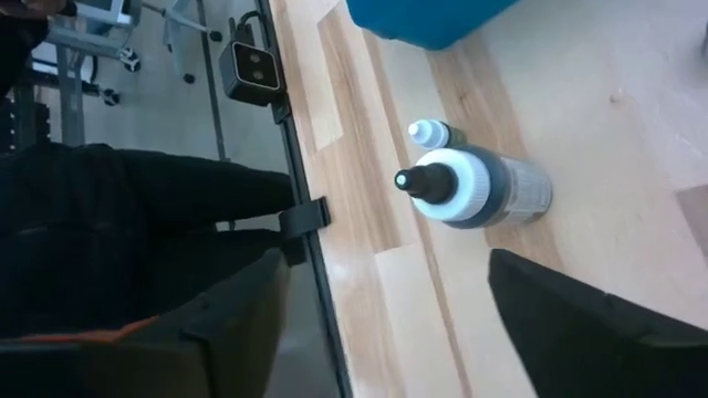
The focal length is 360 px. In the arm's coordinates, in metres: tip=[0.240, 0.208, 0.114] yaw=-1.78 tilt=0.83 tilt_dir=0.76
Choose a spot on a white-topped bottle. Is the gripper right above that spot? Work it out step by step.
White-topped bottle: pixel (431, 133)
Where the gripper would land: (524, 246)
Gap right in the picture ≈ -0.035 m
Gap up in the picture ≈ 0.063 m
Picture right, in the arm's axes = (cos(yaw), sin(yaw)) = (cos(-1.78), sin(-1.78)) = (-0.208, -0.978)
Picture up, in the arm's axes = (-sin(yaw), cos(yaw)) = (0.978, -0.208)
Move = gap right × picture right + gap up × picture up = -0.035 × (-0.208, -0.978) + 0.063 × (0.978, -0.208) = (0.069, 0.021) m
Target = tip + move = (0.240, 0.208) + (0.069, 0.021) = (0.309, 0.229) m
Length of the move = √(0.069² + 0.021²) = 0.072 m
Lined up (within 0.02 m)? 0.072 ≥ 0.02, so no
